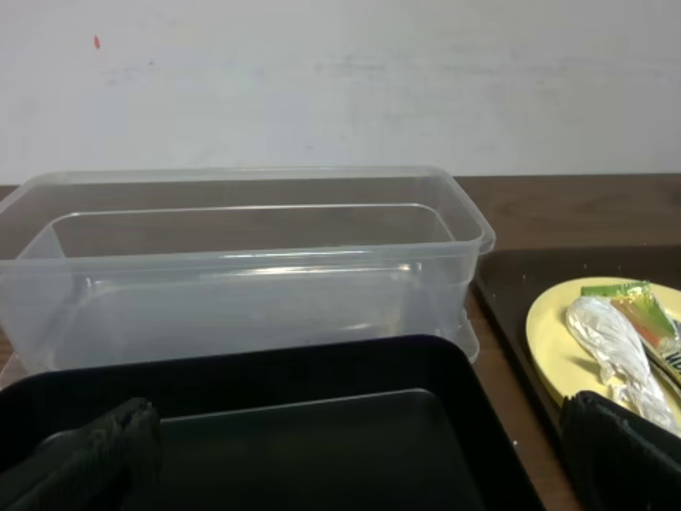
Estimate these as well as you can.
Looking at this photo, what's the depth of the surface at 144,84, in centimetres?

Maybe 52.5 centimetres.

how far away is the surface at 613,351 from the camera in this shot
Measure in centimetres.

Depth: 31.0 centimetres.

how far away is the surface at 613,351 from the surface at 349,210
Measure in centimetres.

Approximately 22.1 centimetres.

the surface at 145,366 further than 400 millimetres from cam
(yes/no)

No

